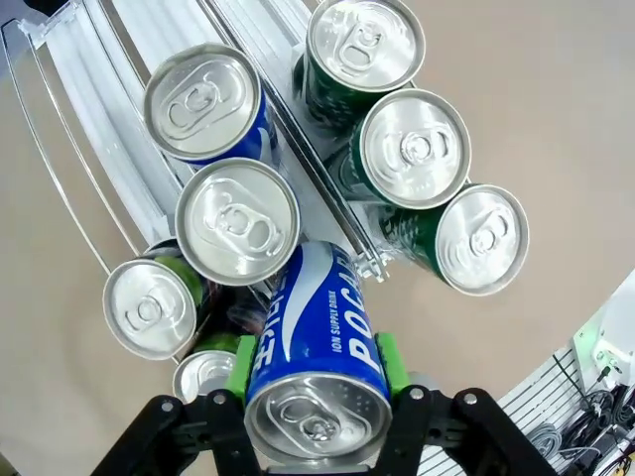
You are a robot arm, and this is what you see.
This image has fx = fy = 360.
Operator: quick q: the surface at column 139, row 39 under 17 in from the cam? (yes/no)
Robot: yes
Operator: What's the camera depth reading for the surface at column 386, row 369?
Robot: about 4.7 in
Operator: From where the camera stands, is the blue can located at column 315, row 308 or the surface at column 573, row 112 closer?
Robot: the blue can located at column 315, row 308
